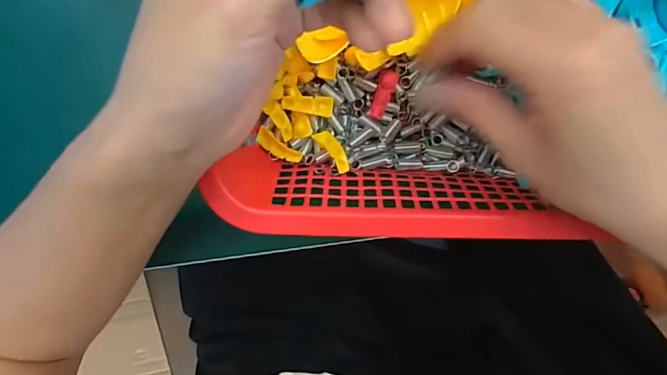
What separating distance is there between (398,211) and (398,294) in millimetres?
208

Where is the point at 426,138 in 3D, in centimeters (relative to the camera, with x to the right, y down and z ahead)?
(5.7, -3.0, 27.2)

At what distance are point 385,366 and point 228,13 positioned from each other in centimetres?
35.9

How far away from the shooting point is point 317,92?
265 mm

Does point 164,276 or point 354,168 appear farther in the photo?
point 164,276

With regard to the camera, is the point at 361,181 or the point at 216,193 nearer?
the point at 216,193

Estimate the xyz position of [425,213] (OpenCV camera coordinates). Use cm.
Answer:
(4.7, 1.3, 22.7)

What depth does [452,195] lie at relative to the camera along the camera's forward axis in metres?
0.239

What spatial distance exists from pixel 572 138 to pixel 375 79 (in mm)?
133

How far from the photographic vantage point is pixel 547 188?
18.3 cm

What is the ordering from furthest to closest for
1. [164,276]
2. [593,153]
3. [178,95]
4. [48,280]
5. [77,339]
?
[164,276]
[77,339]
[48,280]
[593,153]
[178,95]

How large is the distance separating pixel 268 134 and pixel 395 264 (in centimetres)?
21.2

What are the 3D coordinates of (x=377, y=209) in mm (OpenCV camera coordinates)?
(23, 11, 229)

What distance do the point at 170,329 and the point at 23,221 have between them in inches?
14.79

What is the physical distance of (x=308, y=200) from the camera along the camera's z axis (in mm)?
234

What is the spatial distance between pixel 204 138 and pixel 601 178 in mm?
149

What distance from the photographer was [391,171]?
26.1 centimetres

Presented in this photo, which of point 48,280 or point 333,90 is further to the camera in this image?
point 333,90

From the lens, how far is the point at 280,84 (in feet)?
0.836

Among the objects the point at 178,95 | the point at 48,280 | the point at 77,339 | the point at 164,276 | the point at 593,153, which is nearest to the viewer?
the point at 178,95

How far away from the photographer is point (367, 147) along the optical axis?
26.4 cm

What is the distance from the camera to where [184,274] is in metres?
0.491

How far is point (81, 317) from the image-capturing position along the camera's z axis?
0.229 metres
